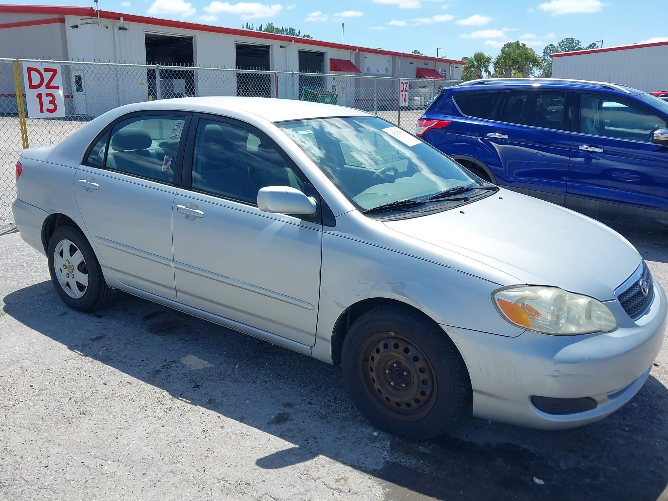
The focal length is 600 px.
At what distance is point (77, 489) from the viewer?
2773 mm

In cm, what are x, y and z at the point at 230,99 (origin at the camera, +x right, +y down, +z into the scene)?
(-73, -106, 425)

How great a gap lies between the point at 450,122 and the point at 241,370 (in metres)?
5.11

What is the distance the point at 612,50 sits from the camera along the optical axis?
31325 millimetres

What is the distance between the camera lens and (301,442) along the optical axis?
10.3 feet

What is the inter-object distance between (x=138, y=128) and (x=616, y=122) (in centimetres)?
528

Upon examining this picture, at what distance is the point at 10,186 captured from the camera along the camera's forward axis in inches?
416

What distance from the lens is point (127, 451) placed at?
306cm

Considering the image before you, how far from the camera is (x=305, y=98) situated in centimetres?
3076

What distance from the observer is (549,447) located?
3.16m

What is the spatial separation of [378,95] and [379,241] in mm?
38989

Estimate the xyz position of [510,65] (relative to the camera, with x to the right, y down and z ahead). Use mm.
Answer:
(17188, -18021, 58168)

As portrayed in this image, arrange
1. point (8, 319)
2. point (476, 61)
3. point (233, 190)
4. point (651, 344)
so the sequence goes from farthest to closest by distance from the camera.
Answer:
point (476, 61) → point (8, 319) → point (233, 190) → point (651, 344)

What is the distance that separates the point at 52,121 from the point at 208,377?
796 inches

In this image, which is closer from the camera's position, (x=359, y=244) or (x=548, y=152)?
(x=359, y=244)

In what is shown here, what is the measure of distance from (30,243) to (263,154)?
255 cm

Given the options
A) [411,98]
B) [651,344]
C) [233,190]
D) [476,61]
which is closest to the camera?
[651,344]

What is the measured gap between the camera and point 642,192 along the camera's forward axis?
664 centimetres

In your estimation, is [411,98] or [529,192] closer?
[529,192]

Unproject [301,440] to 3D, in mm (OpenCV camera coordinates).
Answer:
(-169, 994, 3154)

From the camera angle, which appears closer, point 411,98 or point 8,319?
point 8,319

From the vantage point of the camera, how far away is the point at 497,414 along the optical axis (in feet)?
9.44

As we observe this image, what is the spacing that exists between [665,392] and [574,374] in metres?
1.43
